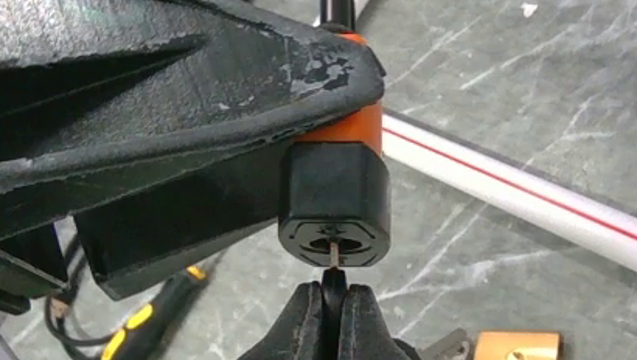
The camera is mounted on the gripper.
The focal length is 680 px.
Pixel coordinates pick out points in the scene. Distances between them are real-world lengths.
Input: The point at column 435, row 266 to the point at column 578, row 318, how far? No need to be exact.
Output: 92 millimetres
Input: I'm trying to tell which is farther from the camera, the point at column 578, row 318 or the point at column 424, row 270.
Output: the point at column 424, row 270
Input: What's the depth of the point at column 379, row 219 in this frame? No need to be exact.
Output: 135 millimetres
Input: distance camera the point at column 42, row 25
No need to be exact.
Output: 136 millimetres
